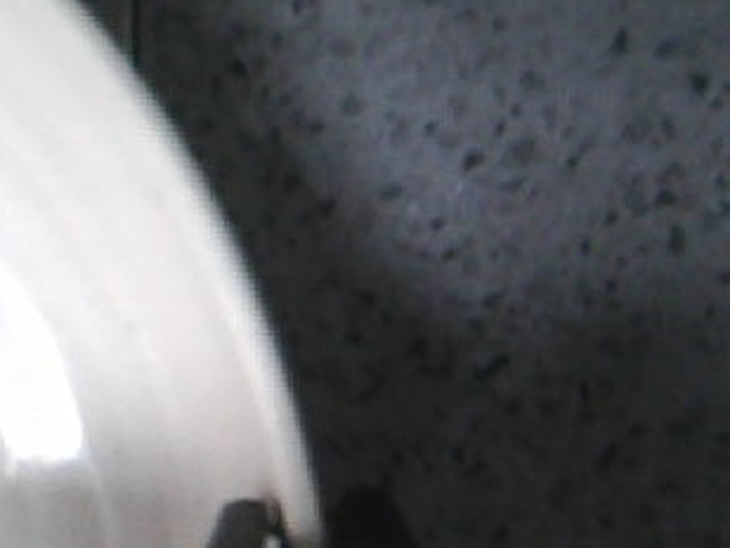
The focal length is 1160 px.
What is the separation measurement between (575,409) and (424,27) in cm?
4.7

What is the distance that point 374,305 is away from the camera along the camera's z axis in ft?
0.447

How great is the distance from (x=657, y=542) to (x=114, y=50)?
0.278 feet

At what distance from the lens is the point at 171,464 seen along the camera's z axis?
0.131 meters

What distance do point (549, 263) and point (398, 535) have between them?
43mm

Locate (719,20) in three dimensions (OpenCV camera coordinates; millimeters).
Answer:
(39, -28, 132)

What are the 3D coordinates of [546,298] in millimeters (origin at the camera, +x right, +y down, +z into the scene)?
(21, 3, 135)

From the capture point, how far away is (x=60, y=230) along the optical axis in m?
0.130

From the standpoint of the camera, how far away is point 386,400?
137mm

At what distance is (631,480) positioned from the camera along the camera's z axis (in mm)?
136

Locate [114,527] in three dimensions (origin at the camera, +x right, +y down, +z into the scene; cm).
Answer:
(-2.9, 3.0, 13.5)

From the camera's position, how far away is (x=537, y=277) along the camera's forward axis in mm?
135

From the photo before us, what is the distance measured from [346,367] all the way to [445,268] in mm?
16

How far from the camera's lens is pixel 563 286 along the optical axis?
135 mm

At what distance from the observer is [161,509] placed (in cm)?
13.3

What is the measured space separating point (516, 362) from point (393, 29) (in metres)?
0.041

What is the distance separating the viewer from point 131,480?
0.134m

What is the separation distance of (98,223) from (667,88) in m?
0.065
